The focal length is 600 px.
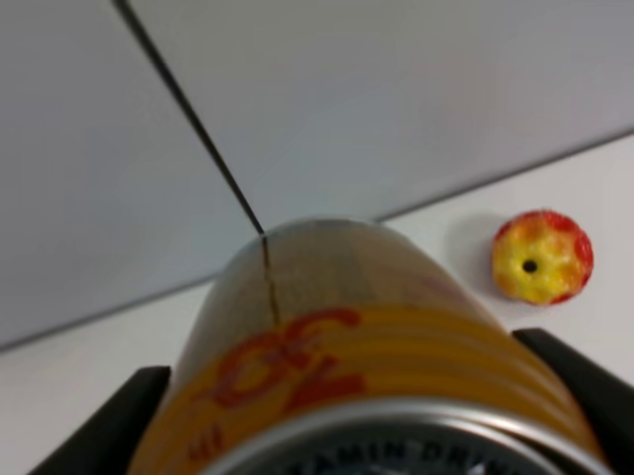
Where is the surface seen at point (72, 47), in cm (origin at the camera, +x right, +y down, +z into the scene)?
(-9.9, -7.7, 24.2)

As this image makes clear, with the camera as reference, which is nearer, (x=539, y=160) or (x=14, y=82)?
(x=14, y=82)

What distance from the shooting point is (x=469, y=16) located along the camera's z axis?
1.001ft

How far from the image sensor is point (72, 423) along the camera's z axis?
0.417 m

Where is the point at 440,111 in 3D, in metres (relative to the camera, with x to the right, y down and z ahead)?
(0.074, -0.081, 0.377)

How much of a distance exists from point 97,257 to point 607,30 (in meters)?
0.348

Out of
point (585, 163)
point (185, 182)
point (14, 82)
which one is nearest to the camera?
point (14, 82)

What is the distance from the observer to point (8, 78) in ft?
0.808

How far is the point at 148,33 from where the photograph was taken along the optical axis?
0.248 metres

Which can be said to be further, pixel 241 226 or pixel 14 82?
pixel 241 226

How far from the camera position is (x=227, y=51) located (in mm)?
271

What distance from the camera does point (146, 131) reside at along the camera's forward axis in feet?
0.990

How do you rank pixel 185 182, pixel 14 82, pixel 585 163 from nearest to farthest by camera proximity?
1. pixel 14 82
2. pixel 185 182
3. pixel 585 163

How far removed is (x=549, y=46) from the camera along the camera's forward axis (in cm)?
35.3

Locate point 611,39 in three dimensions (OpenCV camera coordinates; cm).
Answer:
(17.5, -12.2, 36.7)

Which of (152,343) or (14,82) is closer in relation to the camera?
(14,82)

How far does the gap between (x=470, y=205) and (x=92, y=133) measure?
0.964 feet

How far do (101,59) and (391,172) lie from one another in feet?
0.744

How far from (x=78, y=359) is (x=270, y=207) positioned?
174 millimetres

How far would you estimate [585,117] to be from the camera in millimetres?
452

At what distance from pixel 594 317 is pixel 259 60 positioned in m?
0.311

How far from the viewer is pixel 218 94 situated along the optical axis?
29.4cm

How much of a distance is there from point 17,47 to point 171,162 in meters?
0.110
